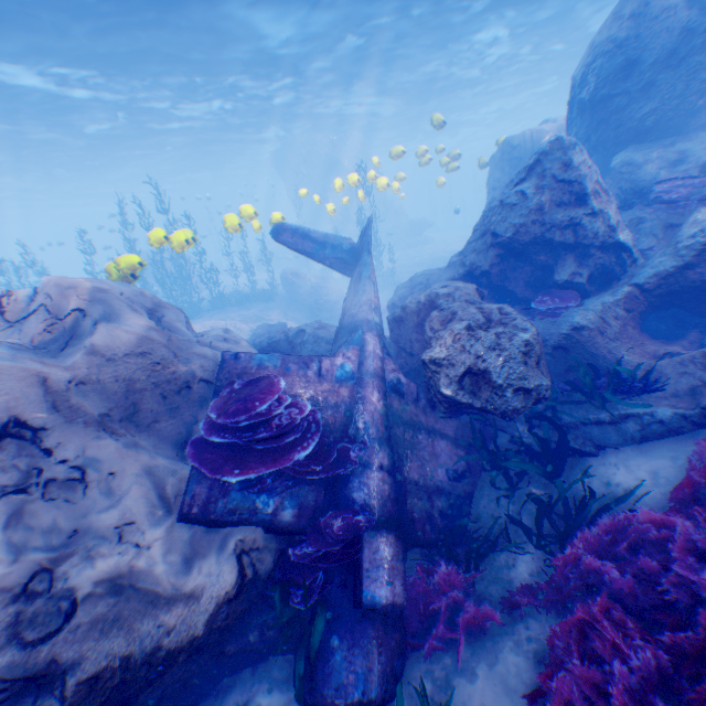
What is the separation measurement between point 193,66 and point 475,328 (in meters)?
21.4

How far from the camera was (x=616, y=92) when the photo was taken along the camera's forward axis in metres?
9.84

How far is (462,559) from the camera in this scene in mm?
5391

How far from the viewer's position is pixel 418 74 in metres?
24.7

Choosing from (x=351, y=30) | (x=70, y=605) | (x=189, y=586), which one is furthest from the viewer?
(x=351, y=30)

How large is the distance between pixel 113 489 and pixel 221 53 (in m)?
21.1

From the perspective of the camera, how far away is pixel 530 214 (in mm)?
7566

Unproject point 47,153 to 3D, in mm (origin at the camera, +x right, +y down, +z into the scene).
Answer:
(-23586, -15397, 27297)

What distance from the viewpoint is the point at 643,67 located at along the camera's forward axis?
30.1 ft

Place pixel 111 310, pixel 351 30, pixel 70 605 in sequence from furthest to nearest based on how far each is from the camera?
1. pixel 351 30
2. pixel 111 310
3. pixel 70 605

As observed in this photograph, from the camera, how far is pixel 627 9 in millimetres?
9227

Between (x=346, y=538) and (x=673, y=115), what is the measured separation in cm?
1280

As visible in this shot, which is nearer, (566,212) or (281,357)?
(281,357)

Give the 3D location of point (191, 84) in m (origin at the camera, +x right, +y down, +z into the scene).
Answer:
(-9.13, -15.18, 19.95)

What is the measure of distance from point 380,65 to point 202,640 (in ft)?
91.9

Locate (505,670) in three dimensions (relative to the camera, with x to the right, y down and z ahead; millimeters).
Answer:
(1628, 3380, 3762)

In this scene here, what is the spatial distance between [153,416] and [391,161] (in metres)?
71.3

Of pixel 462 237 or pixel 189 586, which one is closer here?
pixel 189 586

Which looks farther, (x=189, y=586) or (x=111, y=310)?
(x=111, y=310)

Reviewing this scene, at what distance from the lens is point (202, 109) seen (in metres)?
24.0

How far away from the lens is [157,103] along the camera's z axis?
2162 cm

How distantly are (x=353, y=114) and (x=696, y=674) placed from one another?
37.2 metres

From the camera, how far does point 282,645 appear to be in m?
4.19
